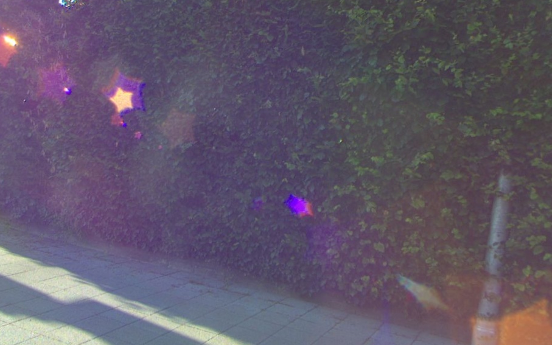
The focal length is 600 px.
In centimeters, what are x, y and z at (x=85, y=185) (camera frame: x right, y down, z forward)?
(-214, 15, 653)

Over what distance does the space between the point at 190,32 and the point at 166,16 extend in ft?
1.15

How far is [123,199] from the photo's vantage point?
20.8 ft

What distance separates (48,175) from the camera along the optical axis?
286 inches

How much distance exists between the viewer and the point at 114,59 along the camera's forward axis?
6.19 metres

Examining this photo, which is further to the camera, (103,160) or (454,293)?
(103,160)

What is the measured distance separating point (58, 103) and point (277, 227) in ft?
9.35

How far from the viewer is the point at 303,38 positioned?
18.4 ft

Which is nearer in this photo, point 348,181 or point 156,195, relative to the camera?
point 348,181

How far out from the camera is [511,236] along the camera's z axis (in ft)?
16.6

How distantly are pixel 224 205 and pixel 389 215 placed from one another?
5.21ft

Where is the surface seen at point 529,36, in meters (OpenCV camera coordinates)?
(1.90, -1.00, 4.92)

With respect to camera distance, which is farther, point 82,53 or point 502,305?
point 82,53

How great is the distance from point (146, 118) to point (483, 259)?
3.35 m

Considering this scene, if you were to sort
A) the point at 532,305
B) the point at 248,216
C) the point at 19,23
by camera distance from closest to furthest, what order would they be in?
the point at 532,305 → the point at 248,216 → the point at 19,23

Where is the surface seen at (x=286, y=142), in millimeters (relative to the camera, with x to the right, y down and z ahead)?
(83, -268, 5636)

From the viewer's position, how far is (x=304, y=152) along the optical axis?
5589 mm

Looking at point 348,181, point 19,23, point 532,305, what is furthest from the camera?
point 19,23

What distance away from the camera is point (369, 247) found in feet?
18.0

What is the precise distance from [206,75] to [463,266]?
9.27ft

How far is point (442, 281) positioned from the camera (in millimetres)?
5173

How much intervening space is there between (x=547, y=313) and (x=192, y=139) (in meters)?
3.34

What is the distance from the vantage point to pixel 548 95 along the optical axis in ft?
16.2
